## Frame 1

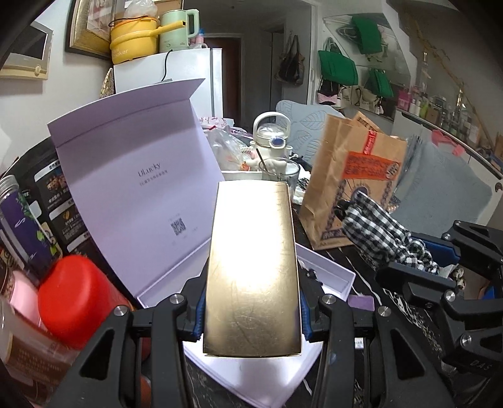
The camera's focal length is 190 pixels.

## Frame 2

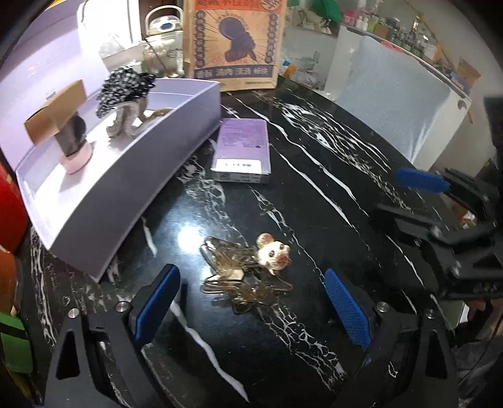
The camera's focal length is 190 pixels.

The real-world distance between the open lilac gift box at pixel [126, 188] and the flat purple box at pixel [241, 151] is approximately 10.7 cm.
